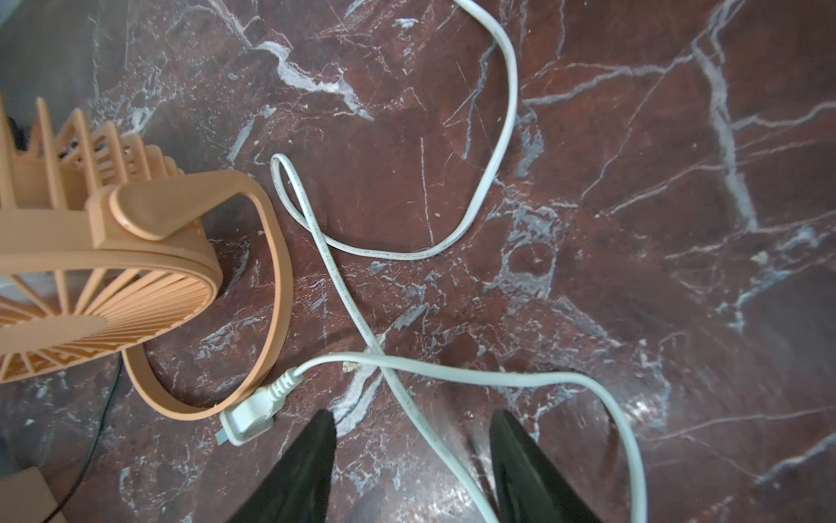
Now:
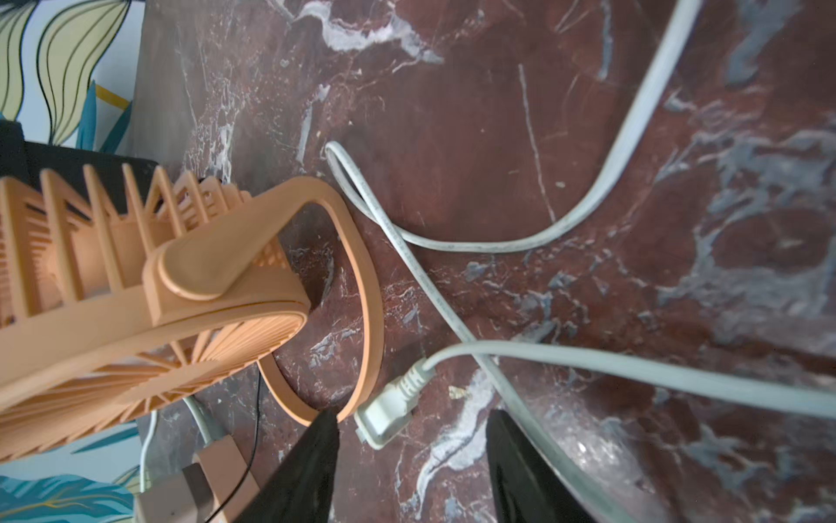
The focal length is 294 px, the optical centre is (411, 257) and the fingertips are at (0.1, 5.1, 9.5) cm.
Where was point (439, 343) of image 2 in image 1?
[340, 325]
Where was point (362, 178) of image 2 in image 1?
[301, 186]
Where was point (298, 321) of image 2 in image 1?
[206, 298]
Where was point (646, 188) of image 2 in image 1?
[481, 224]
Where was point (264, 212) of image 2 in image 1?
[207, 186]
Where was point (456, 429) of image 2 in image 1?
[345, 399]
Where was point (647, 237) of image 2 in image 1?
[479, 252]
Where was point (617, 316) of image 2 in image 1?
[462, 300]
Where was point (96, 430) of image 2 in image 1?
out of view
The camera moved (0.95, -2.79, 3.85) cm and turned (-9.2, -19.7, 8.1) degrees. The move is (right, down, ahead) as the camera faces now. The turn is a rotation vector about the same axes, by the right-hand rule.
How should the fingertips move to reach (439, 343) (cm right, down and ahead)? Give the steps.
Same point in image 1: (340, 325)
Lens distortion: small
Corrected for the turn = (340, 325) rotated by (9.2, 19.7, -8.1) degrees = (449, 277)
Disparity in y = 277 - 343 = -66 px
Pixels from centre = 277 - 257 = 20 px
Depth = (focal length * move down - pixels from centre * move ahead) / disparity = (294 * (-2.79) - 20 * 3.85) / (-66) = (-820.26 - 77) / (-66) = -897.26 / (-66) = 13.6 cm
Right of the camera: about 1.3 cm
Down from the camera: about 3.7 cm
Offset = (right, down, depth) - fingertips = (1.3, 3.7, 13.6) - (0.1, 5.1, 9.5) = (1.2, -1.4, 4.1) cm
If I closed now, would that point be between the fingertips? no
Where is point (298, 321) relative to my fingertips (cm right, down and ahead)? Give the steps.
Same point in image 1: (206, 298)
Lens distortion: small
Corrected for the turn = (206, 298) rotated by (9.2, 19.7, -8.1) degrees = (336, 265)
Disparity in y = 265 - 321 = -56 px
Pixels from centre = 265 - 257 = 8 px
Depth = (focal length * move down - pixels from centre * move ahead) / disparity = (294 * (-2.79) - 8 * 3.85) / (-56) = (-820.26 - 30.8) / (-56) = -851.06 / (-56) = 15.2 cm
Right of the camera: about -5.8 cm
Down from the camera: about 3.1 cm
Offset = (right, down, depth) - fingertips = (-5.8, 3.1, 15.2) - (0.1, 5.1, 9.5) = (-5.9, -2.0, 5.7) cm
If I closed now, would that point be between the fingertips? no
